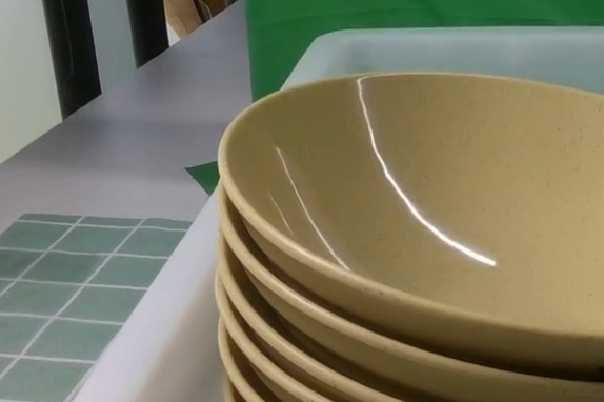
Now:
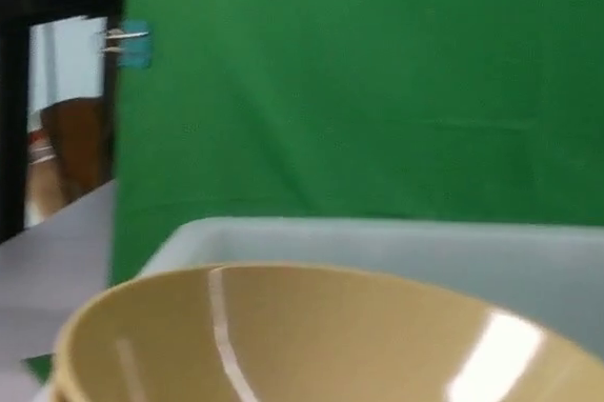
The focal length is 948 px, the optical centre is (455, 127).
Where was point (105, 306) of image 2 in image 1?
[257, 117]
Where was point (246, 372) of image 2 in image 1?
[401, 179]
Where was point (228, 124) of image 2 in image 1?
out of view
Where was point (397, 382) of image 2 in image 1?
[553, 187]
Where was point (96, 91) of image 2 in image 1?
out of view
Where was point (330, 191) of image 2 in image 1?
out of view
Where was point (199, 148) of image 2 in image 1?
out of view
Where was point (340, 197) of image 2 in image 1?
[474, 3]
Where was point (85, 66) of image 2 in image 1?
out of view
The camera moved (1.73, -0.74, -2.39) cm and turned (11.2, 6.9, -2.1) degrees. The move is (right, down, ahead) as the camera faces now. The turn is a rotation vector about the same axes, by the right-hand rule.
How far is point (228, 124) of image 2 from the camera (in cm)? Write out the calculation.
Match in image 1: out of view, so can't triangulate
Depth: about 66.2 cm
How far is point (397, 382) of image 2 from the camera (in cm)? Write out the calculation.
Match in image 1: (553, 187)
Lens distortion: small
Without the rotation = (553, 187) rotated by (-11.2, -6.9, 2.1) degrees = (434, 379)
Shift in x = 434 - 397 = 37 px
Pixels from centre = 434 - 455 = -21 px
Depth = (focal length * move right - pixels from centre * move ahead) / shift = (948 * 1.73 - (-21) * (-2.39)) / 37 = (1640.04 - 50.19) / 37 = 1589.85 / 37 = 43.0 cm
